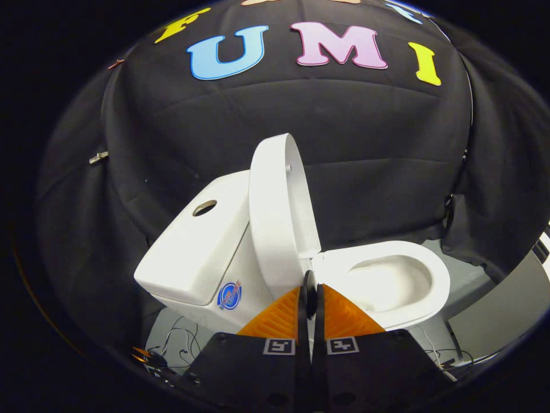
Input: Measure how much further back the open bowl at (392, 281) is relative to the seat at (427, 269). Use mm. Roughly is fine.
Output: about 77 mm
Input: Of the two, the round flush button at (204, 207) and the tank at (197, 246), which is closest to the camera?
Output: the tank
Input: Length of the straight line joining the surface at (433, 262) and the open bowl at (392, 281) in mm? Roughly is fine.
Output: about 149 mm
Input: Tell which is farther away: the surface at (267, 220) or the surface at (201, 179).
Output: the surface at (201, 179)
